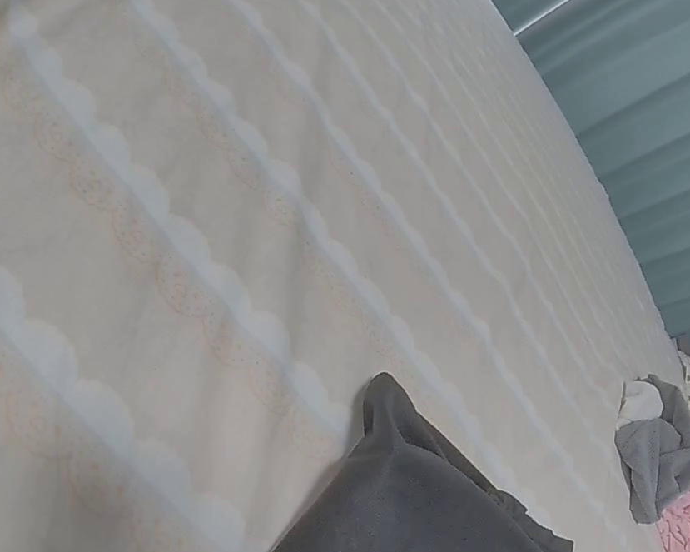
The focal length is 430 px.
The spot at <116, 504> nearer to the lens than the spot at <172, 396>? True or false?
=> true
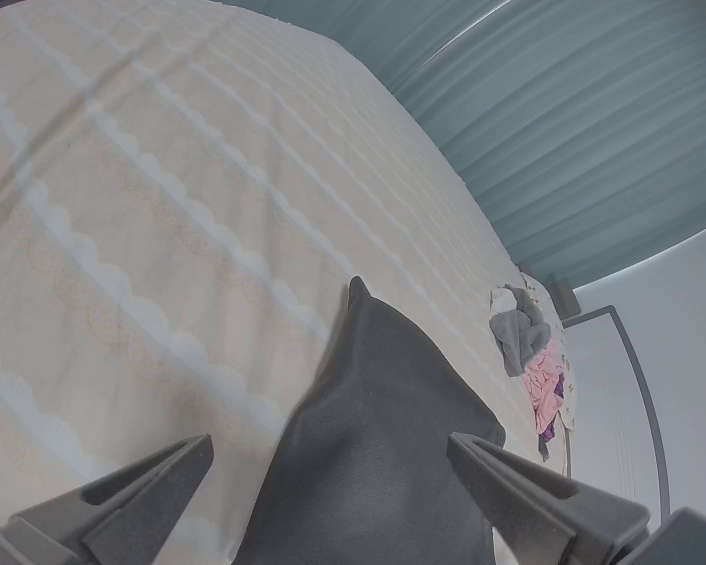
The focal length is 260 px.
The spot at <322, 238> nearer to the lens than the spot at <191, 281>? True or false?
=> false
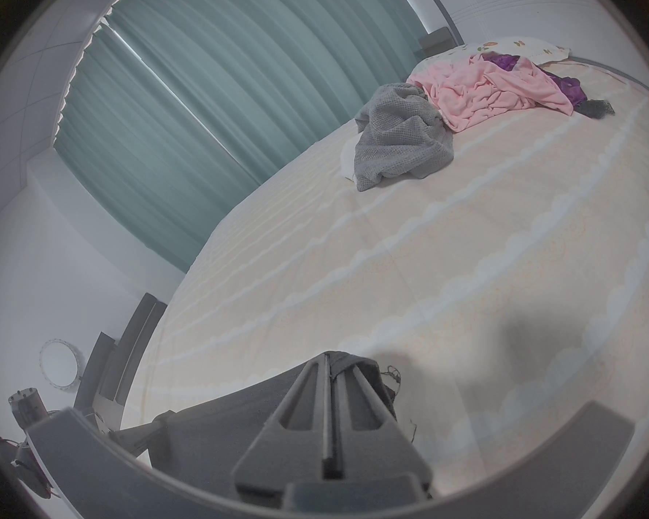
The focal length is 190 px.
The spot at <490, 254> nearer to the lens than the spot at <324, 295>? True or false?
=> true
